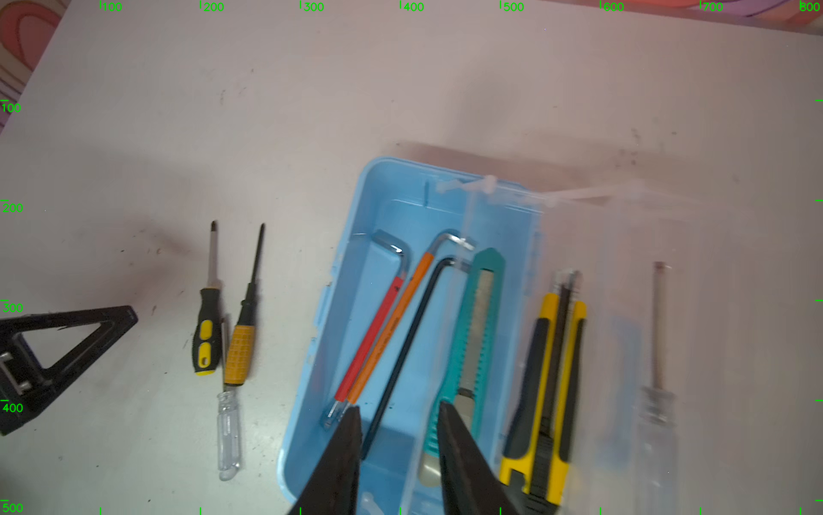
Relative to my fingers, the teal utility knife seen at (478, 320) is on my right.
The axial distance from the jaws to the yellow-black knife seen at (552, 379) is 7.6 cm.
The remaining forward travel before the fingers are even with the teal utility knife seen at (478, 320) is 10.5 cm.
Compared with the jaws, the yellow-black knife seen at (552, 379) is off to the right.
